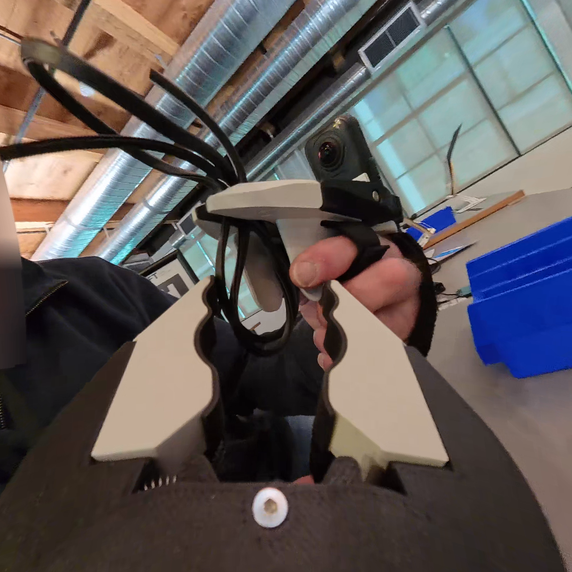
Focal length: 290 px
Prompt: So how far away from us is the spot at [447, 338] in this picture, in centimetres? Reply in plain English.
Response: From the lens, the spot at [447, 338] is about 52.1 centimetres away.

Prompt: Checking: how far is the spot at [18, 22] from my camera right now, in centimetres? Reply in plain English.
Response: The depth of the spot at [18, 22] is 208.7 centimetres.

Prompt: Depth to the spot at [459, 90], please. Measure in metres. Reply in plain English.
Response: The estimated depth of the spot at [459, 90] from the camera is 4.467 metres.

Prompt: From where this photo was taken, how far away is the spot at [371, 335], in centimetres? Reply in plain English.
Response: The camera sees the spot at [371, 335] at a depth of 9.6 centimetres.

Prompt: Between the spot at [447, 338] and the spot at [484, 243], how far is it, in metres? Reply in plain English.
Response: The straight-line distance between the spot at [484, 243] and the spot at [447, 338] is 0.746 metres.

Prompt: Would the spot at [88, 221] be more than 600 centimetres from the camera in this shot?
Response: nope

